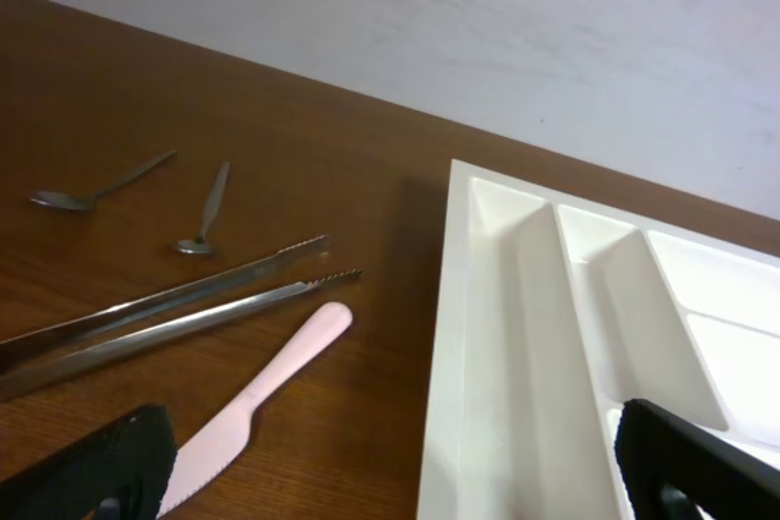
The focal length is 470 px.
Along the gripper frame's vertical axis, how far is the pink knife located at (x=213, y=448) from where the gripper points?
A. up: 0.107 meters
B. down: 0.107 meters
B
Tell me which way, left or right, the TCP should go for the pink knife located at (x=213, y=448).
A. left
B. right
A
Please find the distance between the spoon located at (x=52, y=200) and the gripper's fingertips.
A. 0.504 meters
B. 0.224 meters
C. 0.336 meters
D. 0.756 meters
C
how far ahead of the gripper tips is the pink knife located at (x=213, y=448) along its axis
A. 0.090 meters
B. 0.198 meters
C. 0.061 meters
D. 0.134 meters
A
